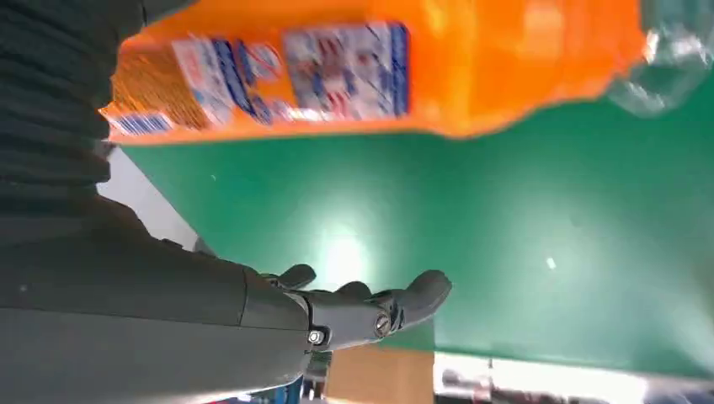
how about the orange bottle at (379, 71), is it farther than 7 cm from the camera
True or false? true
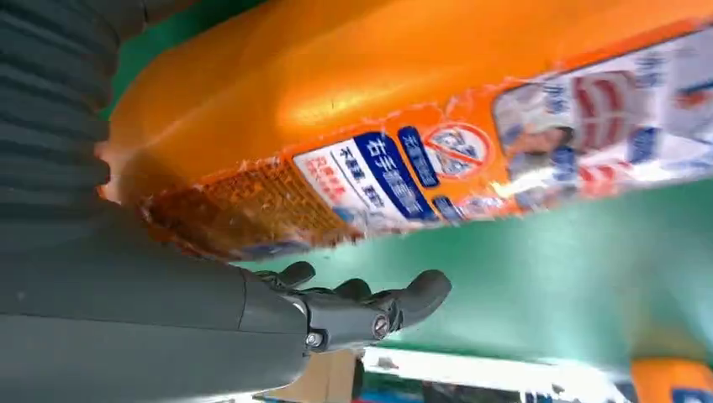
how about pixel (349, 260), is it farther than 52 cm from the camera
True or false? false
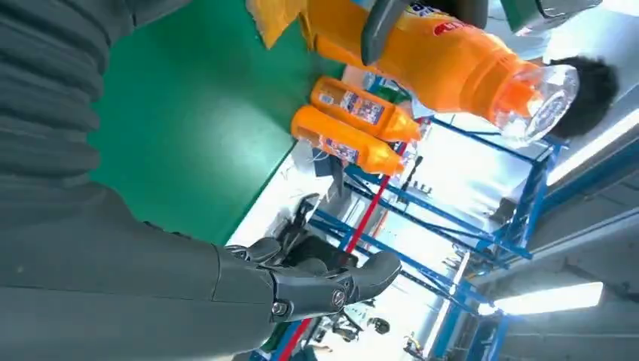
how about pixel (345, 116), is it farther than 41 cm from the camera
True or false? true
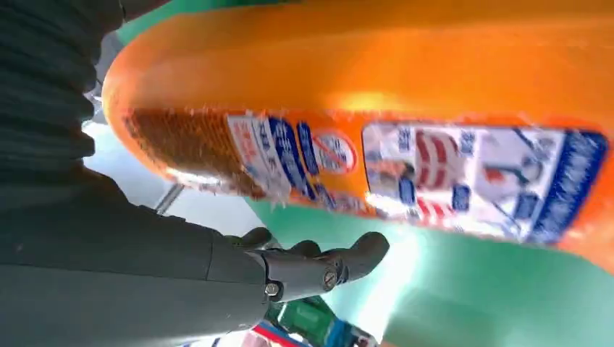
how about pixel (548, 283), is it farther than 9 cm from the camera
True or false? true
